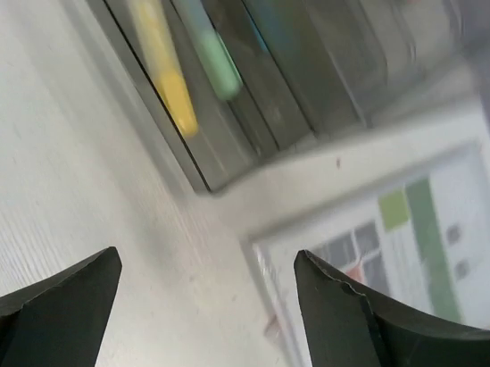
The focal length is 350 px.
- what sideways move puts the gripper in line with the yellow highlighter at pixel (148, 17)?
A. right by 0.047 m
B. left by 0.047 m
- B
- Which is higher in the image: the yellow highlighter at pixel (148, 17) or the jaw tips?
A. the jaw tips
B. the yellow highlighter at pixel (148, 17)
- B
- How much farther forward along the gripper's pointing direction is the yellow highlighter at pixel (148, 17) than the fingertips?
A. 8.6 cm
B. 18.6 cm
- B
